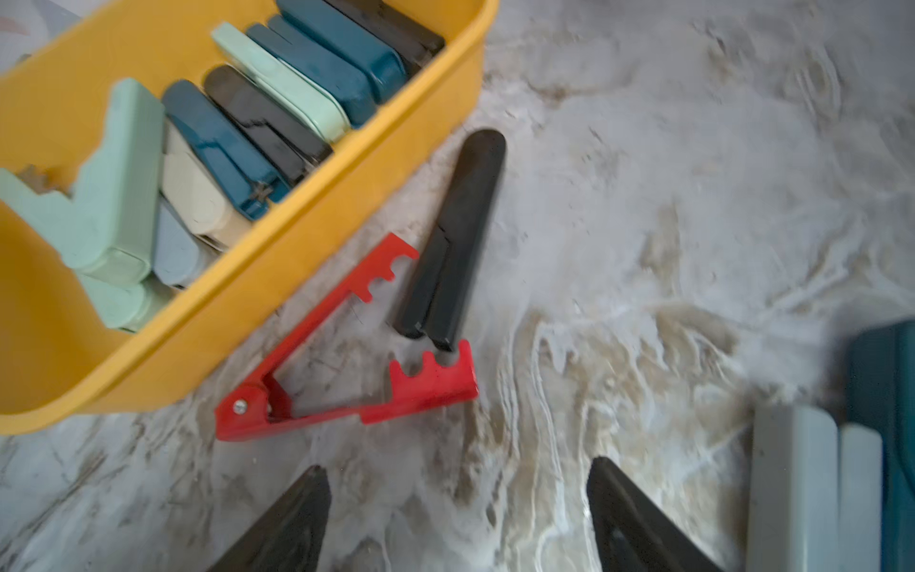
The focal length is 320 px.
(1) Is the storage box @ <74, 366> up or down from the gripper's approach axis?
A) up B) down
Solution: B
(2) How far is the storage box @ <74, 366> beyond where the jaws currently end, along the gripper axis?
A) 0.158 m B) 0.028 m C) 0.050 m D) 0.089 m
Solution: D
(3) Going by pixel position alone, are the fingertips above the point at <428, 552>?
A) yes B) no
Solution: A
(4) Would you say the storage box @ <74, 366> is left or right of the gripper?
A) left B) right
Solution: A
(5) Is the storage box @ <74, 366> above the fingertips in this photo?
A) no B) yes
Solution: B
